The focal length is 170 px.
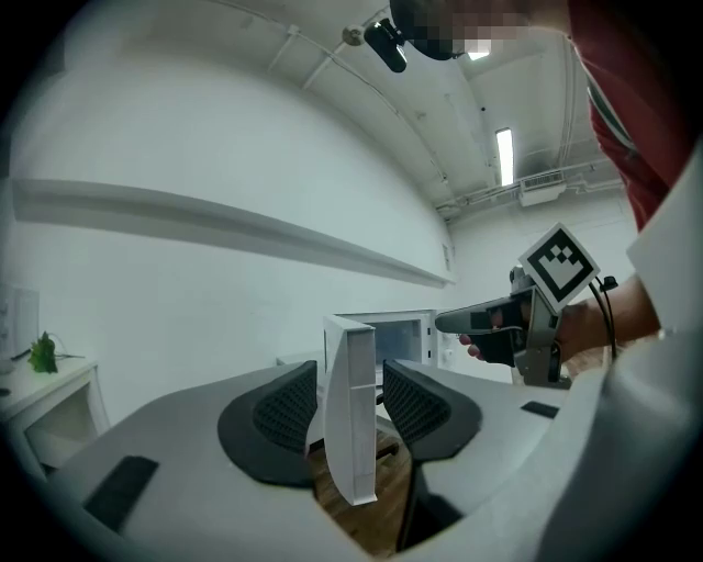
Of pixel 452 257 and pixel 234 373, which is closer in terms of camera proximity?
pixel 234 373

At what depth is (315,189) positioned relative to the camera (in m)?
0.974

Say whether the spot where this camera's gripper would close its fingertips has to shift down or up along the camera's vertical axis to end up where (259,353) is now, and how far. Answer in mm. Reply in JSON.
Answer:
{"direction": "down", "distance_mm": 328}

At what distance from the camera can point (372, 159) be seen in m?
1.583

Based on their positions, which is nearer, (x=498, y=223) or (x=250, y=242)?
(x=250, y=242)

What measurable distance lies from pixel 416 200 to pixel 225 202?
2483 mm

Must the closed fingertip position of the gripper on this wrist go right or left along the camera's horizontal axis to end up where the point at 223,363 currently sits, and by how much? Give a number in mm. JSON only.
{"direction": "left", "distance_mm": 620}

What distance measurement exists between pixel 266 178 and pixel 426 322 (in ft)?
3.315

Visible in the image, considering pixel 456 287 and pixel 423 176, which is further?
pixel 456 287

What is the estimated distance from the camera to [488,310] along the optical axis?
15.3cm

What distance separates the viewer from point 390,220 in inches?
62.41

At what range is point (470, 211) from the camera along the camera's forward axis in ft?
10.718

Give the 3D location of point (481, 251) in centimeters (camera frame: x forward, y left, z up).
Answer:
(310.2, -282.4, 62.4)

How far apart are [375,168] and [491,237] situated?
3.115m

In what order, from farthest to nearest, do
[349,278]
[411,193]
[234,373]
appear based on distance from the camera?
1. [411,193]
2. [349,278]
3. [234,373]

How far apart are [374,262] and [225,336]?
1261 mm

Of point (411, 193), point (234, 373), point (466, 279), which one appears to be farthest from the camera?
point (466, 279)

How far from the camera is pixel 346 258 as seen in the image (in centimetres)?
128.1

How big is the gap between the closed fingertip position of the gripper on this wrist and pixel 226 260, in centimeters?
87.8

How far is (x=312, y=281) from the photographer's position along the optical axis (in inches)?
40.92

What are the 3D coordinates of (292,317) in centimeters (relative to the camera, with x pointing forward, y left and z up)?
(91.0, 35.2, -21.8)

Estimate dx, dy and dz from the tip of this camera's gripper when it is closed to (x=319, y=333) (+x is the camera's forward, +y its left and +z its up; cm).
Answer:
(90.4, 22.8, -28.5)

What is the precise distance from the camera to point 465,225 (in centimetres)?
337.8

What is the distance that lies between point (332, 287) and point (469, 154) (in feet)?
9.705

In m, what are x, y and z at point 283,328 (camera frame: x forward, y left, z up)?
(0.861, 0.388, -0.272)

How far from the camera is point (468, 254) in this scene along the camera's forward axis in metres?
3.306

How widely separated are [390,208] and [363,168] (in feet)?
1.601
